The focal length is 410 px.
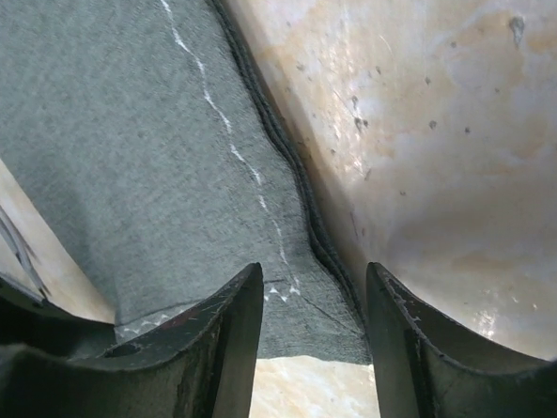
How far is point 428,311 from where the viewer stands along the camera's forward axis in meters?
0.09

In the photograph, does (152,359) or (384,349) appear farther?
(384,349)

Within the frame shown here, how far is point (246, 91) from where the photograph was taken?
14.8 centimetres

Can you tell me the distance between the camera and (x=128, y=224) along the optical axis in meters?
0.26

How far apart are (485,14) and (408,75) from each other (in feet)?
0.08

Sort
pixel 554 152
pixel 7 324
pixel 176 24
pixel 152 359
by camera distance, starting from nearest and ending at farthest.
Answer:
pixel 152 359 < pixel 554 152 < pixel 176 24 < pixel 7 324

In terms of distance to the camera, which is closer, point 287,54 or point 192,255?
point 287,54

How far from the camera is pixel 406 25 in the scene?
107 mm

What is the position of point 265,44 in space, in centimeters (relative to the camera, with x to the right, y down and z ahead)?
(-0.4, -5.6, 14.0)

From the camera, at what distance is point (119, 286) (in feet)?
0.99

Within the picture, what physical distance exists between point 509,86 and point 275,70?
7.6cm

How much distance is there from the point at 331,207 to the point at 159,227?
0.395 feet

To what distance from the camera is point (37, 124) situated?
0.891 ft

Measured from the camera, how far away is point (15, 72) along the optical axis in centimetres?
25.7

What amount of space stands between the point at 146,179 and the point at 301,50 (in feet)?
0.41

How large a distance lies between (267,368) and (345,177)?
0.15 meters

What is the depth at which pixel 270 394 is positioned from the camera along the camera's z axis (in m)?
0.26

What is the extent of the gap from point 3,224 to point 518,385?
513mm

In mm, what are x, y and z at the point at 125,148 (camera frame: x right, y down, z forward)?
(-79, -32, 224)

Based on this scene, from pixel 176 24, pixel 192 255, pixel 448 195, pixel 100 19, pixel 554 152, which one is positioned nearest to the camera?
pixel 554 152

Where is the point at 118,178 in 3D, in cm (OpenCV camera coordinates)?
(-9.0, -1.8, 24.2)

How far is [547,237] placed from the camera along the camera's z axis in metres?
0.11
